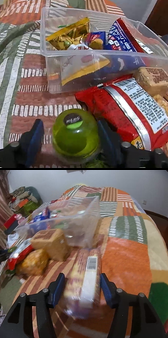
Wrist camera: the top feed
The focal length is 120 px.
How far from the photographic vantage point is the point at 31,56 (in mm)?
193

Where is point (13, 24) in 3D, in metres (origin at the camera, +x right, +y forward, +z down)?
(-0.155, 0.210, -0.140)

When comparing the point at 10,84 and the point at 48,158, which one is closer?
the point at 48,158

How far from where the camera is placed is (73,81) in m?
0.150

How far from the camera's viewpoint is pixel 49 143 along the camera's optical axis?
0.375 feet

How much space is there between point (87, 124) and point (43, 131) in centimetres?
4.2

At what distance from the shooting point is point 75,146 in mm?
90

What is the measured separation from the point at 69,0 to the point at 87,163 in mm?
611

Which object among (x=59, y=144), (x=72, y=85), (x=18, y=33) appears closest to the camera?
(x=59, y=144)

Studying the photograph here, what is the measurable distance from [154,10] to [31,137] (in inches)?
97.54

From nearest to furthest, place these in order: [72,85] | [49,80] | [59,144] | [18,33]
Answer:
[59,144] < [49,80] < [72,85] < [18,33]

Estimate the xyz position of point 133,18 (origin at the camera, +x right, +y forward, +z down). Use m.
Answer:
(0.985, 1.879, -1.261)

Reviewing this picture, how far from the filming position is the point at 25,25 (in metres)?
0.215

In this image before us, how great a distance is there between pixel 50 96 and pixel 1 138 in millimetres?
88

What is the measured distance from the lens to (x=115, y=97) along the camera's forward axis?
123 millimetres

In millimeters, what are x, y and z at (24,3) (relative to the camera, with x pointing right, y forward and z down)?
(-230, 356, -339)

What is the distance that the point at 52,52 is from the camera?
0.337ft

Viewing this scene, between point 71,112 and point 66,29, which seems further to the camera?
point 66,29

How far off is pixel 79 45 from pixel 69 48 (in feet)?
0.043

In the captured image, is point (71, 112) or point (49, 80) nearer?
point (71, 112)

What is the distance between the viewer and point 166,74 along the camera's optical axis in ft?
0.560

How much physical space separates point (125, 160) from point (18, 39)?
257 millimetres

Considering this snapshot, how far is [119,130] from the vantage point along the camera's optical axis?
0.100m
